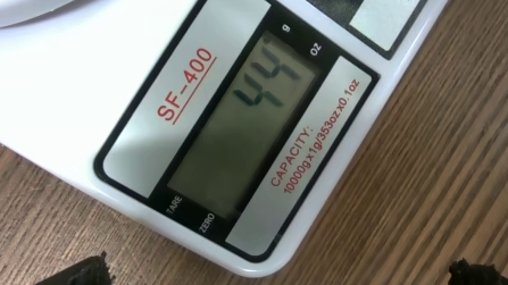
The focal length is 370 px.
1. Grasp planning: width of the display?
0.8 inches.
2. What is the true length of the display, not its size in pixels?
2.0 inches.
